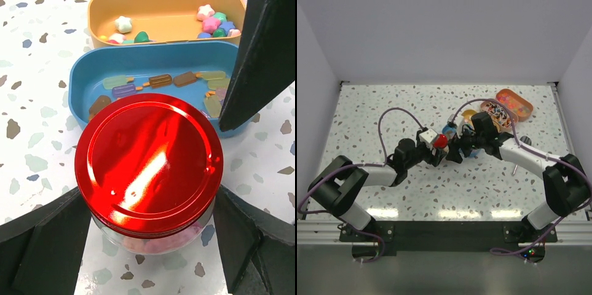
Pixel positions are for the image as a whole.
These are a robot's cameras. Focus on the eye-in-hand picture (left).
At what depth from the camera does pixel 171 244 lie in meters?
0.108

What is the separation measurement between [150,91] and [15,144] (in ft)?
0.499

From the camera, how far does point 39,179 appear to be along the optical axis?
23.6cm

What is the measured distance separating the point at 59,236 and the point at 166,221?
45 mm

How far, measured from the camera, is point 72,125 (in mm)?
263

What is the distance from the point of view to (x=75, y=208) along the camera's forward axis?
118 mm

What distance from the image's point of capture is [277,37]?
0.097 meters

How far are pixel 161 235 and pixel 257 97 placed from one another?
0.089m

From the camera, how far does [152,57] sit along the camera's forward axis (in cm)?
26.8

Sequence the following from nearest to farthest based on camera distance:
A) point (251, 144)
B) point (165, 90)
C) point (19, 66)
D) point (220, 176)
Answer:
1. point (220, 176)
2. point (251, 144)
3. point (165, 90)
4. point (19, 66)

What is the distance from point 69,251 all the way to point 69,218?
0.59 inches

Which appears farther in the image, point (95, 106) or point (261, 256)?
point (95, 106)

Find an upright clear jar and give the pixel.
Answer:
(150,244)

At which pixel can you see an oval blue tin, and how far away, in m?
(75, 92), 0.243 m

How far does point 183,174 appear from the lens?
0.315 ft

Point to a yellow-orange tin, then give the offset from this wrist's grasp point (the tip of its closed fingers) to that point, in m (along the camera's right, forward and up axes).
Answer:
[97,28], offset (-0.066, 0.161, 0.177)

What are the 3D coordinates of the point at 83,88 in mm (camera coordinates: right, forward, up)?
(-68, 265, 64)

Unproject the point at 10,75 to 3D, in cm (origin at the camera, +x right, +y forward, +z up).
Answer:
(-16.2, 29.6, 8.6)

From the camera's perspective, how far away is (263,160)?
0.239 meters

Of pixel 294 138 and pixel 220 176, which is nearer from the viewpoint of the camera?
pixel 220 176
